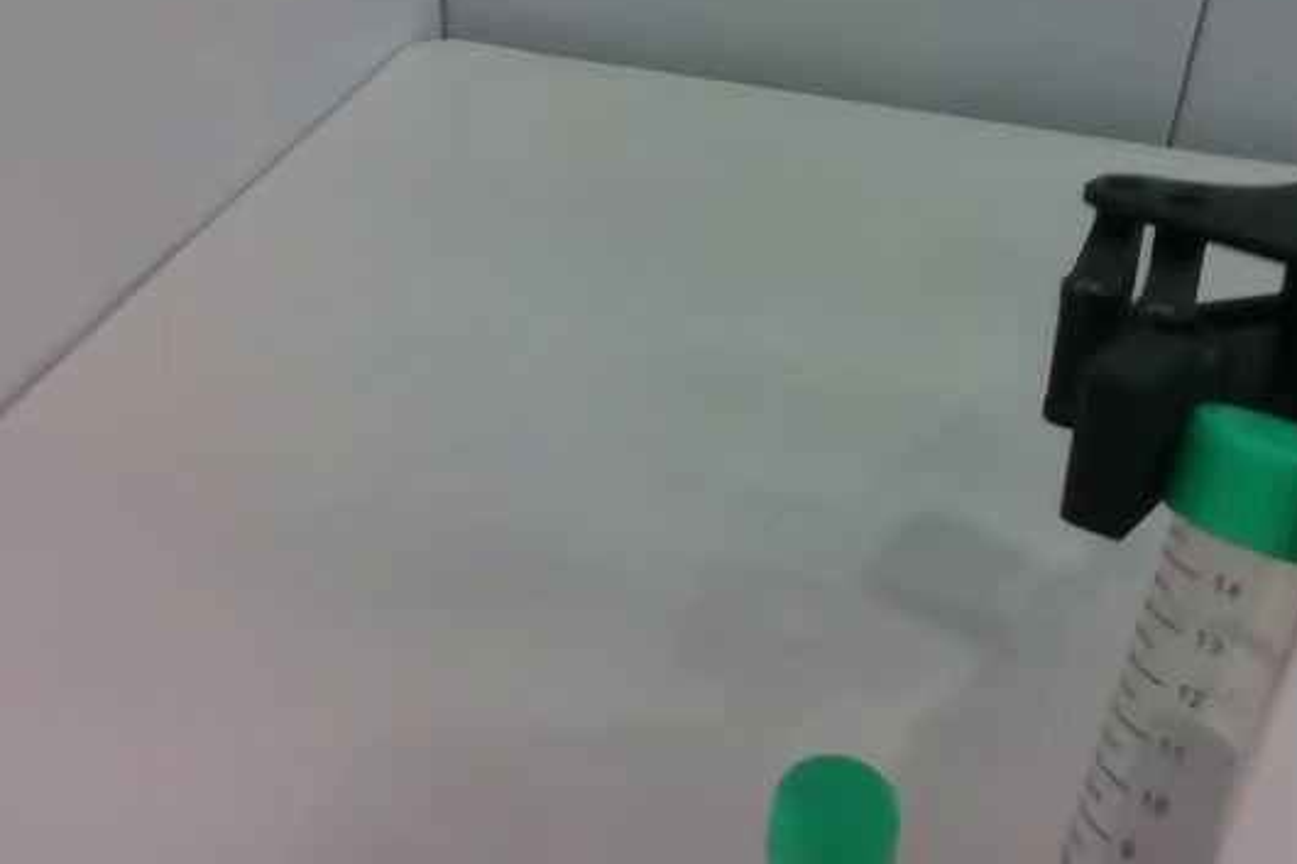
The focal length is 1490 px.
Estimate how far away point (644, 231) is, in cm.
62.0
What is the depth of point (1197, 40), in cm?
73.3
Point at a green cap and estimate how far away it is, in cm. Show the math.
Pixel: (835, 808)
Edges: (772, 810), (896, 810)
Size in the image = 896 - 772 = 124 px
Physical size ≈ 2.0 cm
Distance = focal length × physical size / size in the image = 1490 × 2.0 / 124 = 24.0 cm
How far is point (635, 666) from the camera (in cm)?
41.4
